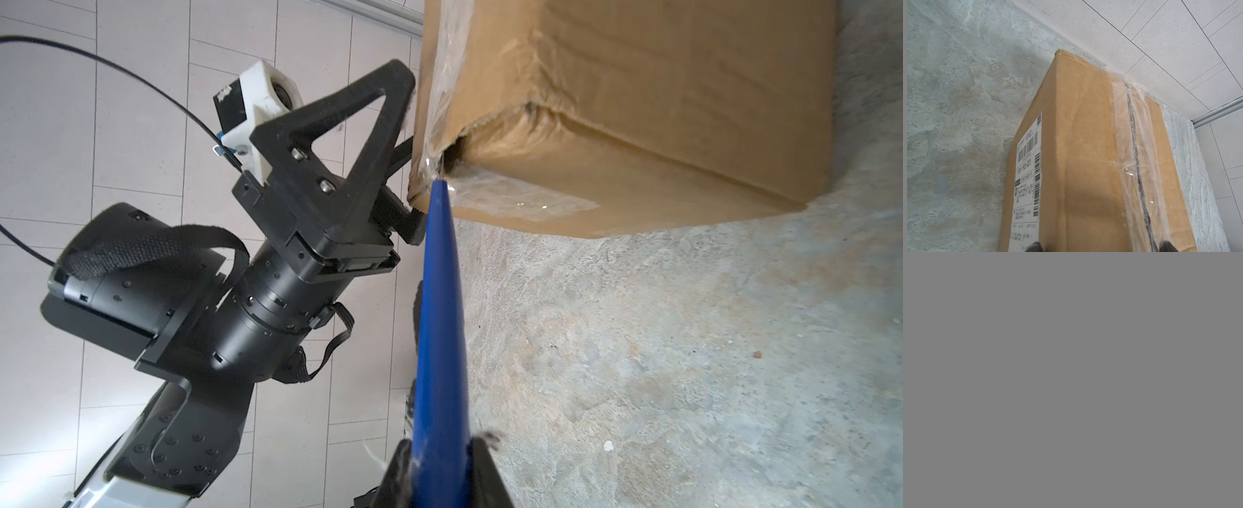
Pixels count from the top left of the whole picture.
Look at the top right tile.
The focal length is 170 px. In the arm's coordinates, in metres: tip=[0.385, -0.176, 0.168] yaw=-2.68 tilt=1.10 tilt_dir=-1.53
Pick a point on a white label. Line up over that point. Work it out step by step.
White label: at (1025, 180)
Where the gripper would land: (1099, 251)
Offset right in the image ≈ -0.030 m
Offset up in the image ≈ 0.047 m
Image right, in the arm's axes = (cos(yaw), sin(yaw)) = (cos(-2.68), sin(-2.68)) = (-0.895, -0.445)
Image up, in the arm's axes = (-sin(yaw), cos(yaw)) = (0.445, -0.895)
Move = offset right × image right + offset up × image up = -0.030 × (-0.895, -0.445) + 0.047 × (0.445, -0.895) = (0.048, -0.029) m
Goal = tip + move = (0.385, -0.176) + (0.048, -0.029) = (0.433, -0.205) m
Length of the move = √(0.048² + (-0.029)²) = 0.056 m
Lined up before the move (within 0.02 m)? 0.056 ≥ 0.02, so no
